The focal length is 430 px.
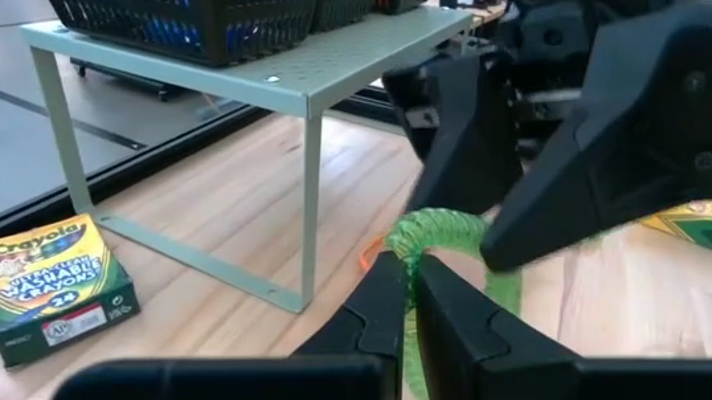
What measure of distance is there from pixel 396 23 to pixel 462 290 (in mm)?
338

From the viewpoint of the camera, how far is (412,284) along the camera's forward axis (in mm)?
94

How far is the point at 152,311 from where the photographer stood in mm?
286

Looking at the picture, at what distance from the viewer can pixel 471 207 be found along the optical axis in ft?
0.499

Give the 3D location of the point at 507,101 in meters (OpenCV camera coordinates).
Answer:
(0.061, -0.040, 0.170)

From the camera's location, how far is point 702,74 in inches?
4.21

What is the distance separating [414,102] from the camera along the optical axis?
20.4 cm

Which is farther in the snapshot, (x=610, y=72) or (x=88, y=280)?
(x=88, y=280)

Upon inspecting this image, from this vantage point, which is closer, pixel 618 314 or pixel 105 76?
pixel 618 314

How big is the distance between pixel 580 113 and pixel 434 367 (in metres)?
0.082

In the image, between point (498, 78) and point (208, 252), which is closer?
point (498, 78)

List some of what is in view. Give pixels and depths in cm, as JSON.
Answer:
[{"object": "pale green stand", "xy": [301, 73], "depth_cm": 23.7}]

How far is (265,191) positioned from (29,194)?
6.179ft

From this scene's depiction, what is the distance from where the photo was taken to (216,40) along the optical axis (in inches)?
8.73

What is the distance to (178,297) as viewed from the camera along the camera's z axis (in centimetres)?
29.9

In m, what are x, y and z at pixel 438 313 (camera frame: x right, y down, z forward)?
(0.015, 0.020, 0.075)

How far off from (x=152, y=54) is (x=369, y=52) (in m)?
0.132

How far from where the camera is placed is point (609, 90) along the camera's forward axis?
0.115 metres
